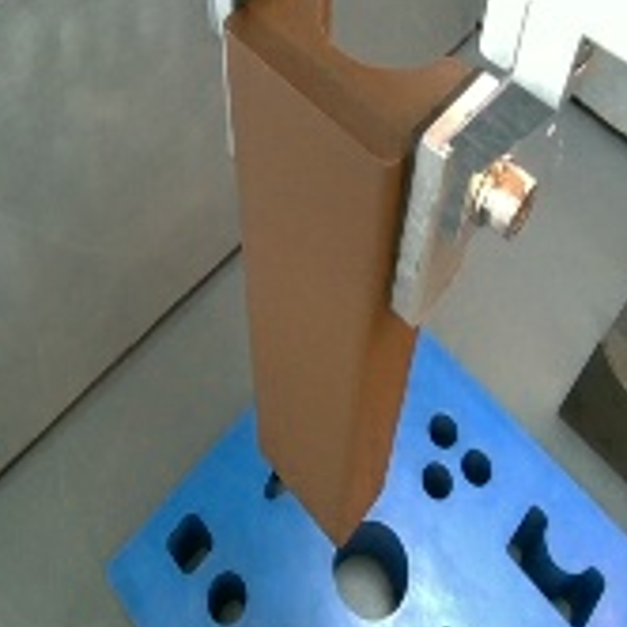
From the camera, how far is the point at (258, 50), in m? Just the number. 0.126
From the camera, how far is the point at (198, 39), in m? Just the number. 0.447
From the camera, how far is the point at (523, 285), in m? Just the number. 0.483
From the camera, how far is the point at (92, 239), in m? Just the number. 0.415
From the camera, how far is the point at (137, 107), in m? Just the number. 0.426
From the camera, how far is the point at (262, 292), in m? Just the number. 0.174
